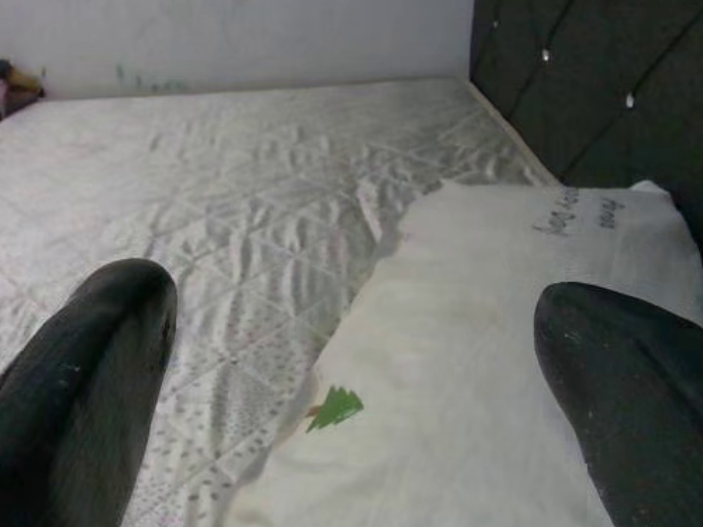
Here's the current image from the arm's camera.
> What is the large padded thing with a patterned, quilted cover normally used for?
Sleeping or lying on
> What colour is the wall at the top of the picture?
White or pale grey
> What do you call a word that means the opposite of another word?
An antonym
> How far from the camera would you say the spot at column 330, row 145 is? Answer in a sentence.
The camera is 110.2 cm from the spot at column 330, row 145.
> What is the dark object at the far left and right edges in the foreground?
The gripper's two fingers
